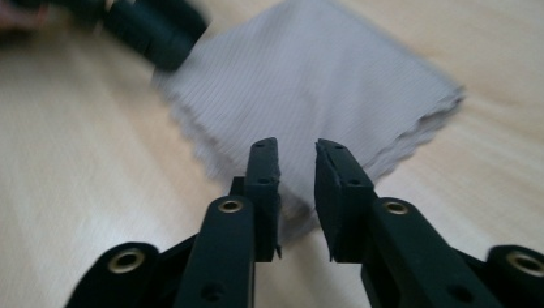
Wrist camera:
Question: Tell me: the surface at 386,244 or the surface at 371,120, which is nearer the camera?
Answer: surface at 386,244

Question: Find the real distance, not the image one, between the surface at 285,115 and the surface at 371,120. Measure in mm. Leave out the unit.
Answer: 46

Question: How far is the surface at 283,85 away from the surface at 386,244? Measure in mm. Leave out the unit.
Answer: 122

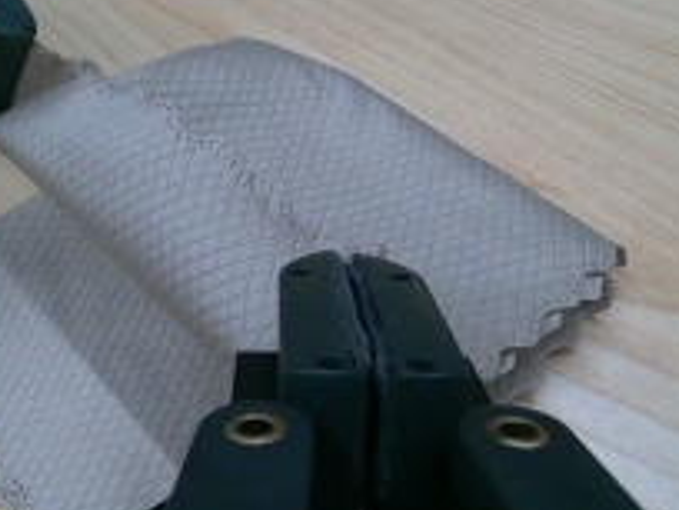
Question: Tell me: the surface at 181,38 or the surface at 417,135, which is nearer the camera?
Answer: surface at 417,135

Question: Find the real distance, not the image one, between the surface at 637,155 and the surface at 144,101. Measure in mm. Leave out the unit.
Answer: 122

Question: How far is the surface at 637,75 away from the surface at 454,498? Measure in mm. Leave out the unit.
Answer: 169

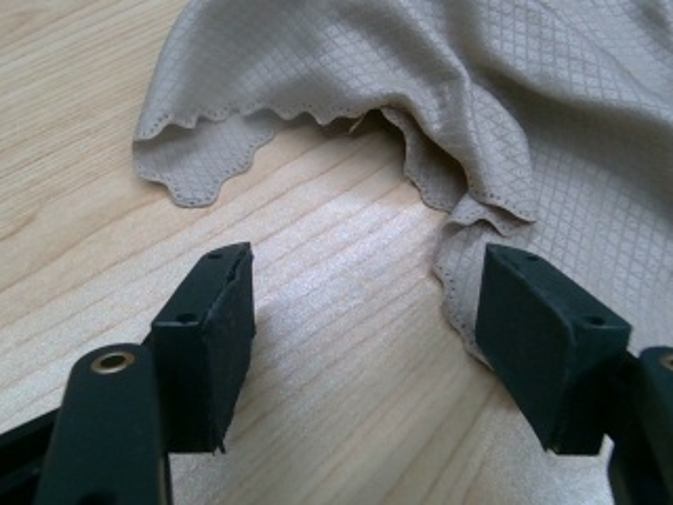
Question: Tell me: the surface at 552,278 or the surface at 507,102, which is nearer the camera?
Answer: surface at 552,278

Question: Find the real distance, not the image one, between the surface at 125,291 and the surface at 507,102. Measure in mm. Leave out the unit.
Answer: 113

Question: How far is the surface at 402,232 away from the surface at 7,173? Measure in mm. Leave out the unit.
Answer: 116

